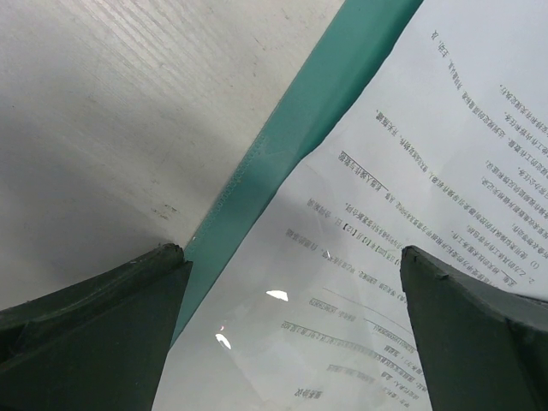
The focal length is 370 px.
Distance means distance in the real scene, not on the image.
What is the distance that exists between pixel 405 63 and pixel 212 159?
0.10 m

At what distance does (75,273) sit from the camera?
0.14 meters

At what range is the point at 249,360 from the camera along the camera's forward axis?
0.20 m

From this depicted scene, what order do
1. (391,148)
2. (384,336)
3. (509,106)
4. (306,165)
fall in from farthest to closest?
(384,336) → (509,106) → (391,148) → (306,165)

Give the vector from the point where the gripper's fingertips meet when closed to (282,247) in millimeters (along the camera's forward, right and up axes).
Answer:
(31, -2, -2)

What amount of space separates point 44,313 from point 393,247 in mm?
184

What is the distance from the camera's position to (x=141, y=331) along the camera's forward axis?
113 millimetres

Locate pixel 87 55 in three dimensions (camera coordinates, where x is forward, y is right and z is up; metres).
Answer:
(0.117, -0.056, 0.046)

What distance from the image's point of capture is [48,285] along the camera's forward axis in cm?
13.6

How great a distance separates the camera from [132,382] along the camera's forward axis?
10.8 cm

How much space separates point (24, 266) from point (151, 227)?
4.2 cm

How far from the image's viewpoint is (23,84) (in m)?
0.11

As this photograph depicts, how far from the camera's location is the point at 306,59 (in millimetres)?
151

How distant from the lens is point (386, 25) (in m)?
0.16

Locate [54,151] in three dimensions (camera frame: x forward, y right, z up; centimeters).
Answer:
(12.2, -6.9, 1.7)

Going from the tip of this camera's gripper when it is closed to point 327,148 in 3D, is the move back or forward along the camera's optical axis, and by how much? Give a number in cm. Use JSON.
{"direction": "forward", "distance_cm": 2.2}

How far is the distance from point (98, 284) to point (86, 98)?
0.195 ft

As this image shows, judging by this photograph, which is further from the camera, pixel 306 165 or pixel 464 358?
pixel 306 165

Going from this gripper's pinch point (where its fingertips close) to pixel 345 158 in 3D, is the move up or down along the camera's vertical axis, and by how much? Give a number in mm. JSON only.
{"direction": "up", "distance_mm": 41}

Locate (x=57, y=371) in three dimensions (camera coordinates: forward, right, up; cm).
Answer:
(7.7, -4.3, -3.3)

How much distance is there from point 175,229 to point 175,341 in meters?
0.06

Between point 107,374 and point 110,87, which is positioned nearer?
point 107,374

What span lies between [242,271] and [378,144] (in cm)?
9.2

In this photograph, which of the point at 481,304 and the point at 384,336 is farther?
the point at 384,336

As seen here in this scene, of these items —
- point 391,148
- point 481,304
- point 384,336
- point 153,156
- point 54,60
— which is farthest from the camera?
point 384,336

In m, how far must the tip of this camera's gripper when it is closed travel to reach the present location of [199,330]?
0.06

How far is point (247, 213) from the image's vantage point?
0.16 m
